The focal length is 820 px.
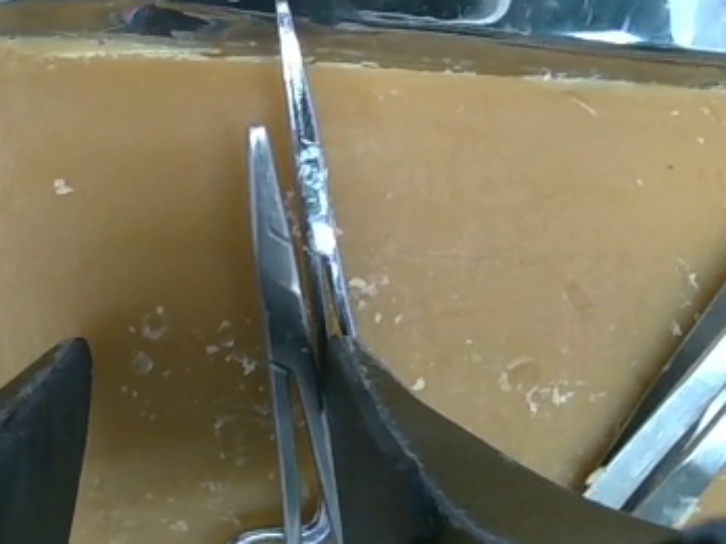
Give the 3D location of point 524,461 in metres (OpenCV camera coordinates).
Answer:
(0.033, 0.039, 0.176)

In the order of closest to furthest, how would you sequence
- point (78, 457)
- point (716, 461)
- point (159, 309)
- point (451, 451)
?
point (451, 451), point (78, 457), point (159, 309), point (716, 461)

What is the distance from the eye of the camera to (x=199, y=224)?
0.15m

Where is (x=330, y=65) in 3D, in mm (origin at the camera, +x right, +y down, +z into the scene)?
(-6, -38, 147)

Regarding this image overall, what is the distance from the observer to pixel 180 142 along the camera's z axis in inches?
5.69

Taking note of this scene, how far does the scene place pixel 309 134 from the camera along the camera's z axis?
5.81 inches

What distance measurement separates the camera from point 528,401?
0.17 metres

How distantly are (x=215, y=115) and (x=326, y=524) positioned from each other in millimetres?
85

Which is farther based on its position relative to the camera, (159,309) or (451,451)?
(159,309)

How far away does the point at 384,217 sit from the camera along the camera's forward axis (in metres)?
0.16

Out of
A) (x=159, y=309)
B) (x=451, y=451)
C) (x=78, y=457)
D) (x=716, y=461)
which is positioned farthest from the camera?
(x=716, y=461)

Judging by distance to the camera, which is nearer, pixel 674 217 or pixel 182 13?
pixel 182 13

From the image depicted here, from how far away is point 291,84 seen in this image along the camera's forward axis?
14.4cm

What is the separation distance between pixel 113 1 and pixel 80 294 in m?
0.05

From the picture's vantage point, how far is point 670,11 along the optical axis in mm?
151

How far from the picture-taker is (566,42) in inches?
5.90

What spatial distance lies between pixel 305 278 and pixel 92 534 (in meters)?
0.07

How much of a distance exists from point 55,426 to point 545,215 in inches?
3.92

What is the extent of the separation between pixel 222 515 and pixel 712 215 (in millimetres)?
115

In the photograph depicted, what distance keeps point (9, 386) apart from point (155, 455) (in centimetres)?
4.9

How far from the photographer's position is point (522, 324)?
16.9cm

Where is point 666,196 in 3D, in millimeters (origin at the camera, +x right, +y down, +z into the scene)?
(59, -15, 169)
